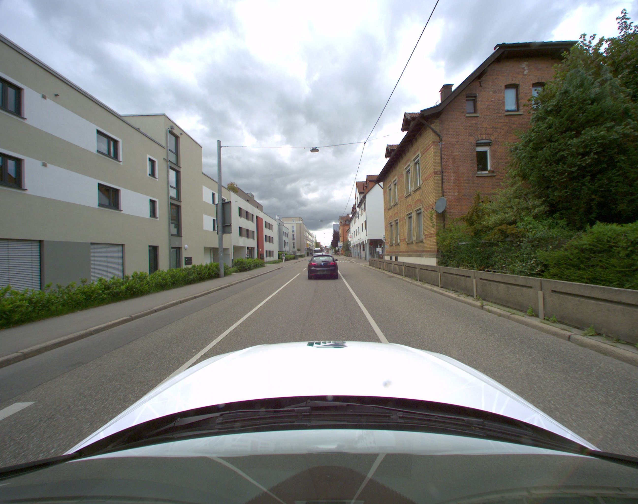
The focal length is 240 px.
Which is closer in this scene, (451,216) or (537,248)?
(537,248)

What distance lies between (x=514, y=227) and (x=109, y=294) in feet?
44.3

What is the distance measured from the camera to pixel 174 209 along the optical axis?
20307 mm

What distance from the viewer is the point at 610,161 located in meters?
6.12

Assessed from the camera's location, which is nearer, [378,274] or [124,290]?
[124,290]

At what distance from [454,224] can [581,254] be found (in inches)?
207

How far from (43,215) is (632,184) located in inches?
796

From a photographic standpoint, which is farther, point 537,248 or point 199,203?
point 199,203

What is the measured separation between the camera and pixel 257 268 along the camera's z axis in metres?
24.4

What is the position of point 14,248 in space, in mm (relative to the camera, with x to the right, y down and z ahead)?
(-12032, -79, 9306)

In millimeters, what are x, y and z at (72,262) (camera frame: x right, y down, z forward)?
(-11866, 569, 11281)

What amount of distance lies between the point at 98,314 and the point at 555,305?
34.5 feet

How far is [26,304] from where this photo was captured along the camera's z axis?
18.5 feet

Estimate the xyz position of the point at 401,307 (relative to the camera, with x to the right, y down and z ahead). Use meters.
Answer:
(2.08, 1.50, 6.38)

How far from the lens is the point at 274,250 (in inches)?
2175

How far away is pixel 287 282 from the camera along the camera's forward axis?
12.8 m

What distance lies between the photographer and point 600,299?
376 cm

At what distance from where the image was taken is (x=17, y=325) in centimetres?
545

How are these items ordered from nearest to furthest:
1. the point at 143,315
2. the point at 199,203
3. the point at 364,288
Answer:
the point at 143,315 → the point at 364,288 → the point at 199,203

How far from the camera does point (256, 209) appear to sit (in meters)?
41.7

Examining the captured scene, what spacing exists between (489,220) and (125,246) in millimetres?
18730

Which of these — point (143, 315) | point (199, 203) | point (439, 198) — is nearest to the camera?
point (143, 315)

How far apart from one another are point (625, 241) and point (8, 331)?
13.0 meters
